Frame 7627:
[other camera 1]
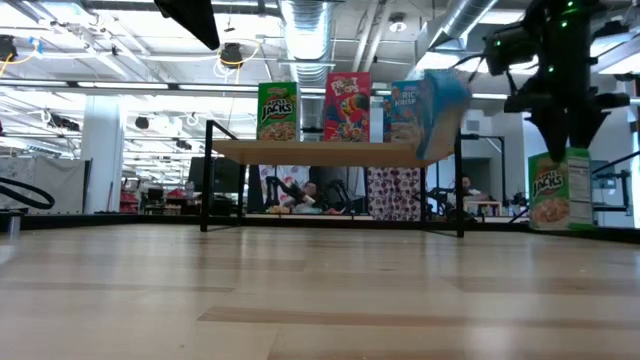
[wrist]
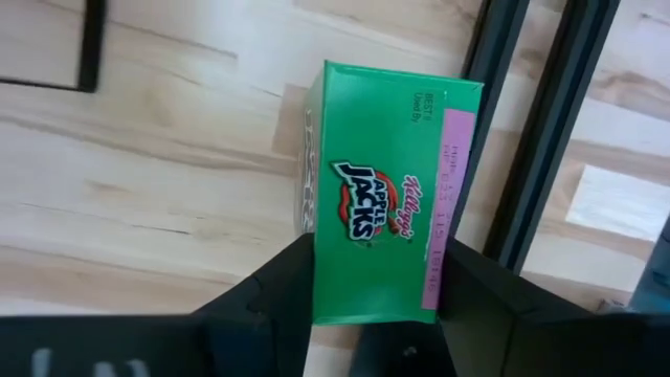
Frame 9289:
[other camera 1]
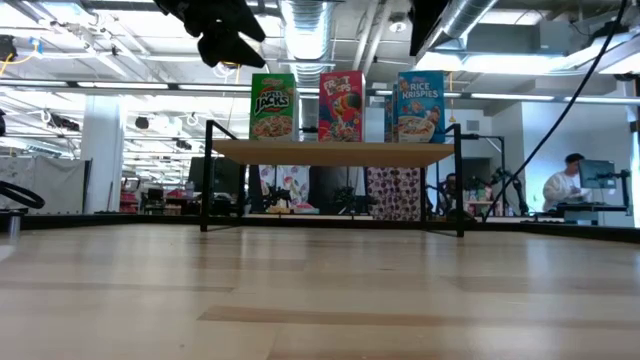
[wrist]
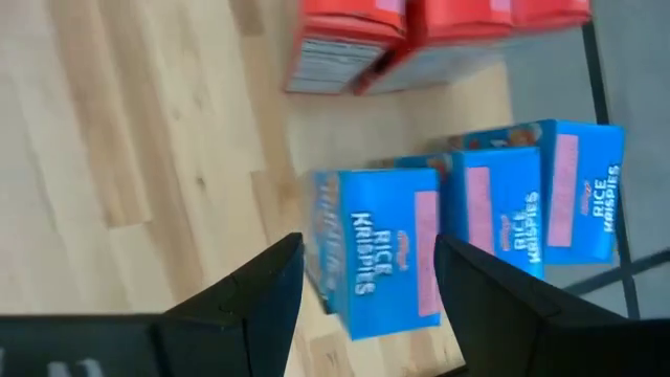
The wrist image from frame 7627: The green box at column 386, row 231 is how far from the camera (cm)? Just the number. 9.1
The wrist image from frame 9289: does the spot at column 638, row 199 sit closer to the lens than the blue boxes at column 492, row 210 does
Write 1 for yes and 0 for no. 0
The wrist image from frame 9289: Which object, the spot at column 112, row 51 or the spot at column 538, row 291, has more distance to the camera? spot at column 112, row 51
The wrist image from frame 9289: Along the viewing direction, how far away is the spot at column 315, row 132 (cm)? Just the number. 25.2
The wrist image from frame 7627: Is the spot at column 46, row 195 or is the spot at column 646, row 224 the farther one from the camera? spot at column 646, row 224
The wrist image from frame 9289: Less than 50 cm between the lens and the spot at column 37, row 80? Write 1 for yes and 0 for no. 1
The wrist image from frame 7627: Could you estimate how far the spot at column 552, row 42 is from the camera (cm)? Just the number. 22.5
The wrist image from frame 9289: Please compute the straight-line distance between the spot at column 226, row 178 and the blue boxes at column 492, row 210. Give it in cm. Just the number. 30.4
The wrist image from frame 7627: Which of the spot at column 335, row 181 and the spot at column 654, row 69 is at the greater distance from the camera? spot at column 654, row 69
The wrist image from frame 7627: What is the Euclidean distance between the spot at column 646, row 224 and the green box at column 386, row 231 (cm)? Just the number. 28.8
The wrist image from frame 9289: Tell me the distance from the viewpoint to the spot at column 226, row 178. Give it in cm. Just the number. 38.1
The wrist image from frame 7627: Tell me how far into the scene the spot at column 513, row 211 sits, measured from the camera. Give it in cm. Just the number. 22.9
